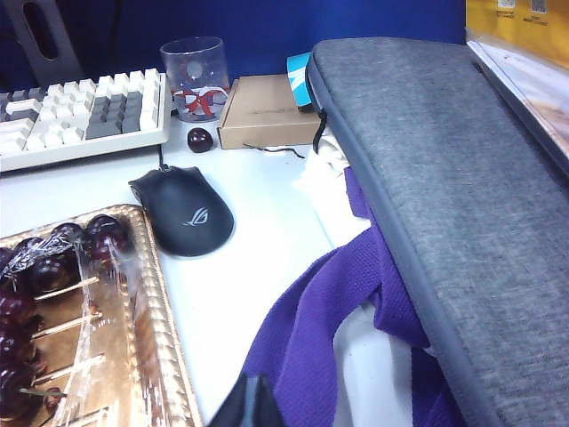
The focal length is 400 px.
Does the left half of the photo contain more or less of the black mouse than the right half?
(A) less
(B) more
(B)
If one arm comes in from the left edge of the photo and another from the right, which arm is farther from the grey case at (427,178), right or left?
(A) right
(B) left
(B)
